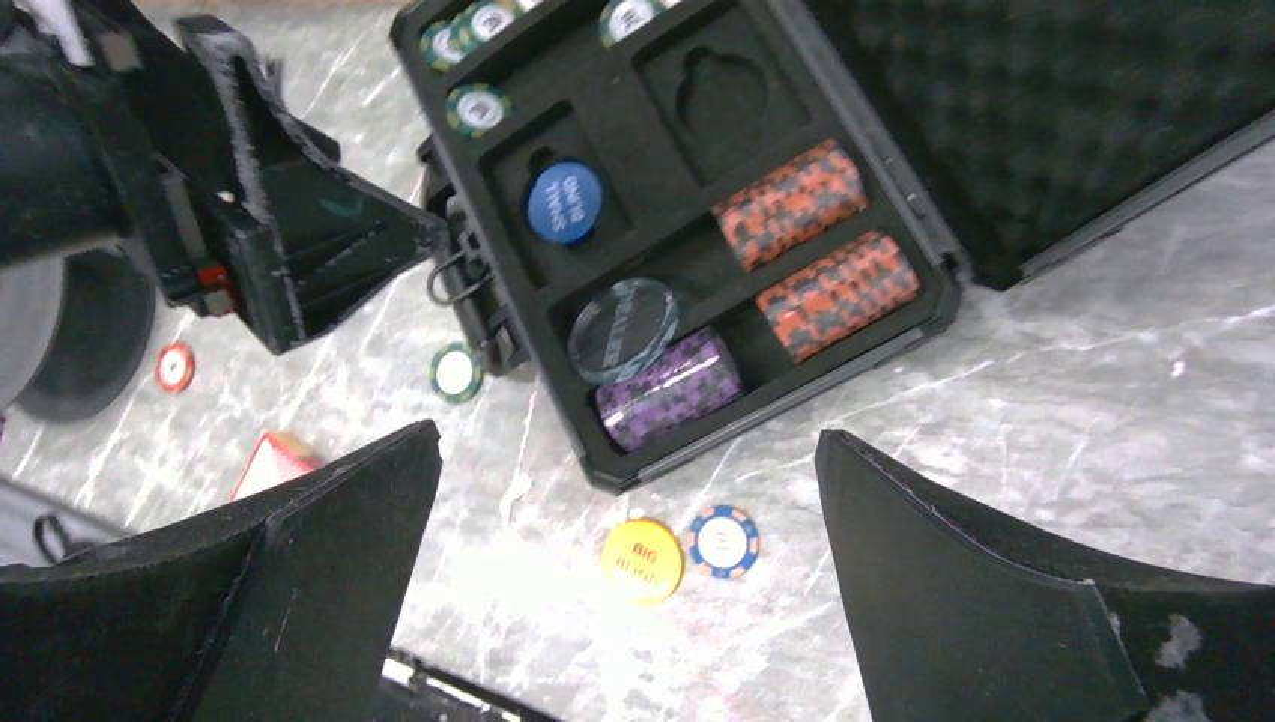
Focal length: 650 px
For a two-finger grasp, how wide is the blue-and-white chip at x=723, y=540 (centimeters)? Approximately 4 centimeters.
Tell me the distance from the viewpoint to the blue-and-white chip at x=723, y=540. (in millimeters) Looks like 373 millimeters.
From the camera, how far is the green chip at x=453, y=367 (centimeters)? Estimated at 44 centimeters.
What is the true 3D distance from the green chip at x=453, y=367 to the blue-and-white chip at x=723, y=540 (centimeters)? The distance is about 21 centimeters.
